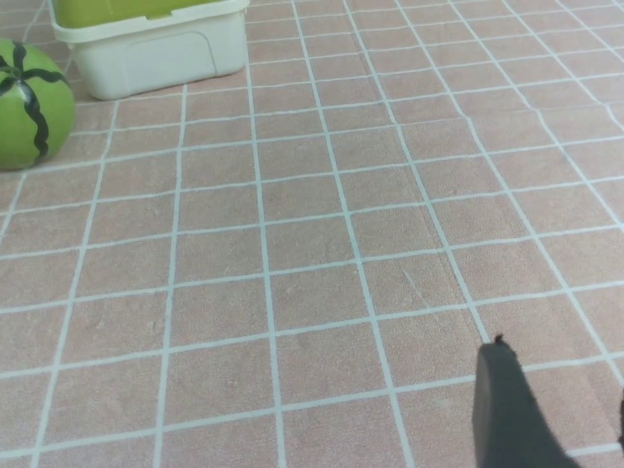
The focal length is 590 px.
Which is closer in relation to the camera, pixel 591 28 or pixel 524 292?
pixel 524 292

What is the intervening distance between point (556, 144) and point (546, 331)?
149 mm

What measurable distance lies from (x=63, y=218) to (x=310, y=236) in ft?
0.502

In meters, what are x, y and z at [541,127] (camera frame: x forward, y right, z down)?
(0.372, 0.146, -0.068)

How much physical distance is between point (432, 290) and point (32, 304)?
20.2 centimetres

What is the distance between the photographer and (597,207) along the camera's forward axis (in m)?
0.310

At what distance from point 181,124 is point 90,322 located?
18.1 centimetres

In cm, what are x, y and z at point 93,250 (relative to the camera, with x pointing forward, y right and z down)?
(33.6, -12.1, 0.9)

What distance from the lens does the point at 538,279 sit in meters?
0.277

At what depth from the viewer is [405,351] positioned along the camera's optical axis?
0.256 m

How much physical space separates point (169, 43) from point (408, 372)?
309mm

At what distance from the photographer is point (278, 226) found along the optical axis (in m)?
0.331

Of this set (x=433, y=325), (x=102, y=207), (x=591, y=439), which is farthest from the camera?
(x=102, y=207)

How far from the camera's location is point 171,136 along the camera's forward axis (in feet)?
1.375

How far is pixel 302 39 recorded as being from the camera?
0.511 m

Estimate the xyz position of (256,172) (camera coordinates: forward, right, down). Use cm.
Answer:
(37.3, -3.5, -3.9)

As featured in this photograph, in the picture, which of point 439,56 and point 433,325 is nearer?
point 433,325

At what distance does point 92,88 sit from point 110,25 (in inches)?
2.48

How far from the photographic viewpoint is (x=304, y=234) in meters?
0.323

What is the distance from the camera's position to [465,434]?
0.730 ft

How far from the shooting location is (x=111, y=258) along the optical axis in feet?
1.079

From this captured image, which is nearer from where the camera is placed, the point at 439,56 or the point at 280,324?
the point at 280,324

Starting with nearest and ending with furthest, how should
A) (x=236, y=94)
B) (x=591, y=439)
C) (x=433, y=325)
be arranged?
(x=591, y=439) < (x=433, y=325) < (x=236, y=94)
